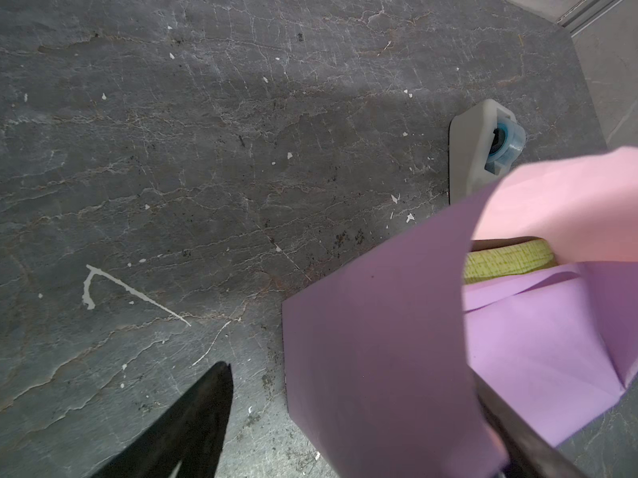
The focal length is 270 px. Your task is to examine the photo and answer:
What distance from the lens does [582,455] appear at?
293 mm

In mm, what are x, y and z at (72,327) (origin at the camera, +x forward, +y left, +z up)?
(169, 143, -48)

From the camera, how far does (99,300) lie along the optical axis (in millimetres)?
175

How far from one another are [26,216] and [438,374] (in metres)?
0.233

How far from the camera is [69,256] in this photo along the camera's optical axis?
0.174m

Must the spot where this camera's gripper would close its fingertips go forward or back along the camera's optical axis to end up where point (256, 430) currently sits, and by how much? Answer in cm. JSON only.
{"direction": "forward", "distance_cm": 9.5}

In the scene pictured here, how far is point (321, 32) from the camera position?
0.270 metres

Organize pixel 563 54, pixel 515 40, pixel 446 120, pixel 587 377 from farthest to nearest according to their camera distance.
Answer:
pixel 563 54, pixel 515 40, pixel 446 120, pixel 587 377

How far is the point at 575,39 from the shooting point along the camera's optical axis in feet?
1.679

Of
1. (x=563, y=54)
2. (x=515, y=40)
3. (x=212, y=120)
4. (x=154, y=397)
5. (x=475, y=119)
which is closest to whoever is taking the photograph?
(x=154, y=397)

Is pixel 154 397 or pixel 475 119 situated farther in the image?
pixel 475 119

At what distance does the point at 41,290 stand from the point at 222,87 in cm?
17.6

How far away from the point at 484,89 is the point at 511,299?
35.4 cm

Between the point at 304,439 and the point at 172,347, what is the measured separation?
0.365 ft

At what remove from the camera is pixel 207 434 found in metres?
0.088

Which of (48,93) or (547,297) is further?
(48,93)

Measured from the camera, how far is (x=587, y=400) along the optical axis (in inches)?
4.56

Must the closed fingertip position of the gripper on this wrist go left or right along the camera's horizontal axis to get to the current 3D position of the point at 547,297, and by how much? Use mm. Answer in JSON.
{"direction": "right", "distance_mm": 107}

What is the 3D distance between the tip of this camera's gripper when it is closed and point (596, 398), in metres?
0.125

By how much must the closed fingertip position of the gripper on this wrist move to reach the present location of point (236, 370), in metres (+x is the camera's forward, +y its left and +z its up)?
(0.097, 0.062, -0.038)

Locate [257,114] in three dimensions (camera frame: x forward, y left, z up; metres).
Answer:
(0.231, 0.052, 0.101)

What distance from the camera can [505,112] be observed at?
278 mm

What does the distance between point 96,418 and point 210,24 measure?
27.8 cm

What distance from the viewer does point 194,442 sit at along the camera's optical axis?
82 millimetres

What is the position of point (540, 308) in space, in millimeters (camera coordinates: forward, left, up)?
(124, -108, -32)

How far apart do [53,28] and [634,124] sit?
0.833 m

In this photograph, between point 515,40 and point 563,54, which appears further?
point 563,54
